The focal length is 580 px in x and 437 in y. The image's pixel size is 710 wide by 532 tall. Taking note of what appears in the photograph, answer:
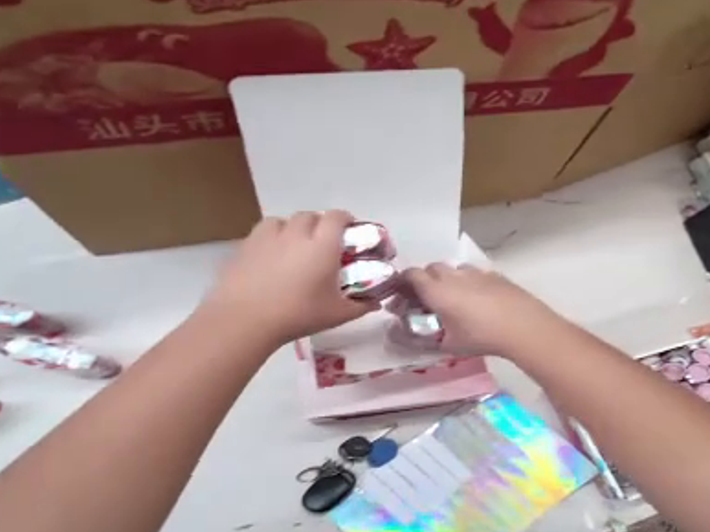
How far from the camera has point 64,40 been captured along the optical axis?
410 mm

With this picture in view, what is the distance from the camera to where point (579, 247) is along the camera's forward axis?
756 mm

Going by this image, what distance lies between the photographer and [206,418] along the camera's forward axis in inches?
12.80

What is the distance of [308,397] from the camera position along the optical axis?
60.9 centimetres

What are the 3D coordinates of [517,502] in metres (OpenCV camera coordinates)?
(0.175, 0.340, 0.577)

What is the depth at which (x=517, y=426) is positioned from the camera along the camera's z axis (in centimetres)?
61.9

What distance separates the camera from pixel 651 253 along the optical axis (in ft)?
2.459

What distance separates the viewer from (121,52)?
0.426m

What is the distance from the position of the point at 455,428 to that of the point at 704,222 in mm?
493

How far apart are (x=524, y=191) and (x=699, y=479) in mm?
572

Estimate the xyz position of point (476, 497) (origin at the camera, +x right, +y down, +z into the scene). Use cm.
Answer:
(12.9, 33.0, 57.9)

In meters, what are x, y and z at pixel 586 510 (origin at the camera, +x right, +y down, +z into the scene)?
(0.252, 0.356, 0.569)

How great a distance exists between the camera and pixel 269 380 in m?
0.618

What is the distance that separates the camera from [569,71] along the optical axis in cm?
50.7
